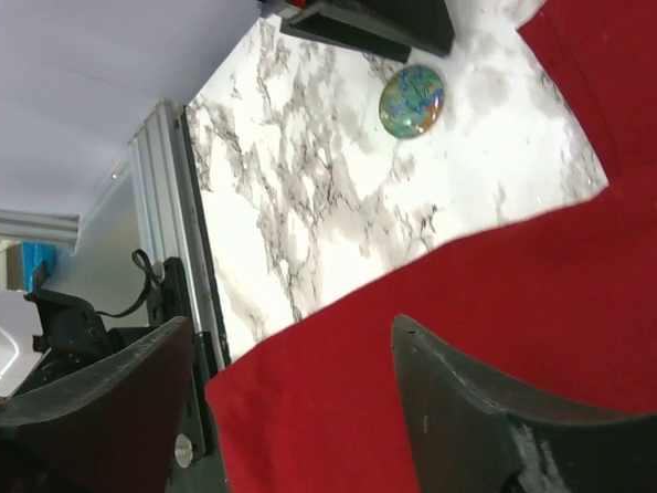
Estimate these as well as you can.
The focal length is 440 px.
The horizontal offset in the image from the tool tip to the tiny round blue-green brooch is 7.1 cm to the right.
Distance from the claw tips to the fabric located at [547, 297] is estimated at 13.3 cm.
The fingertips would draw even with the tiny round blue-green brooch after a forward move of 16.8 cm.
